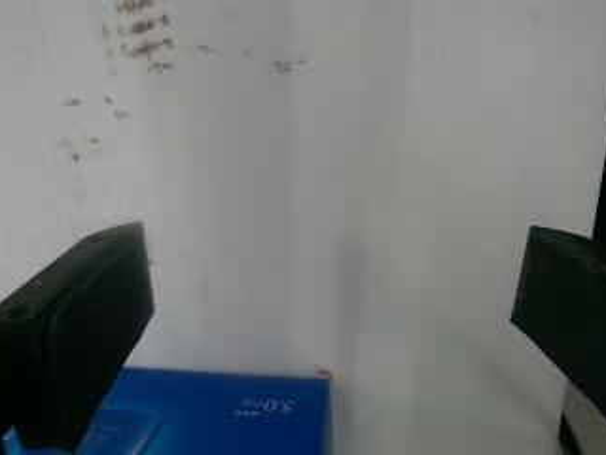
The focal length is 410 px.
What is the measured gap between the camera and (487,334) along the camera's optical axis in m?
0.249

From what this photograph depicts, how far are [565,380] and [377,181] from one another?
0.556 ft

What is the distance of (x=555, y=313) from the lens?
85 mm

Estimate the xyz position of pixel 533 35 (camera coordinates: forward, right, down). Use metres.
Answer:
(0.201, 0.111, -0.093)

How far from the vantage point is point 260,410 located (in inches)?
9.73

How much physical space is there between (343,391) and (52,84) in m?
0.261

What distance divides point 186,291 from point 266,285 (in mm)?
53

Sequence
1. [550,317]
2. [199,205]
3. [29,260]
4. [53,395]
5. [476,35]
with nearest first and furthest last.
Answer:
[53,395] → [550,317] → [476,35] → [199,205] → [29,260]

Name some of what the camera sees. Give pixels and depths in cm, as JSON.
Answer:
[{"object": "blue cardboard box", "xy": [213, 418], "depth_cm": 24.2}]

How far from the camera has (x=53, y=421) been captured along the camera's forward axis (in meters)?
0.064

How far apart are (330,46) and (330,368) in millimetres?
194

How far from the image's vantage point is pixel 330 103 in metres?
0.220

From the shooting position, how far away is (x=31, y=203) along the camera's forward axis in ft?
0.850

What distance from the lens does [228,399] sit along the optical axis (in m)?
0.257

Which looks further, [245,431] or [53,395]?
[245,431]

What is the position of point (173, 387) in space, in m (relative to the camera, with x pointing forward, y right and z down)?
(0.266, -0.085, 0.105)

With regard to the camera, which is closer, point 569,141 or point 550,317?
point 550,317

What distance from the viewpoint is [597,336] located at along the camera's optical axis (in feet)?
0.247
